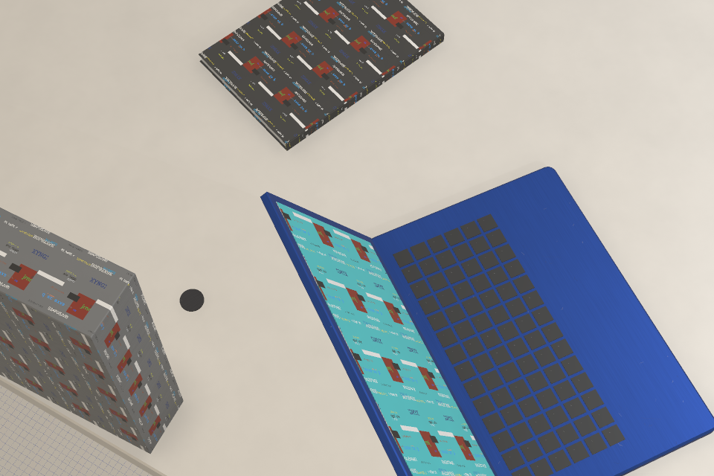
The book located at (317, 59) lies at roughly forty-nine inches from the camera.
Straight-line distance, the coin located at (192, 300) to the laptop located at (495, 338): twelve inches.
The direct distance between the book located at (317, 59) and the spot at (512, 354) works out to sixteen inches.
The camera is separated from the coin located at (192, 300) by forty-four inches.
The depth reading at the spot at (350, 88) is forty-nine inches.
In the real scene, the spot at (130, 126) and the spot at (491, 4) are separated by seventeen inches, point to point.
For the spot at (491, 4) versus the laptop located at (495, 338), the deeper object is the spot at (491, 4).
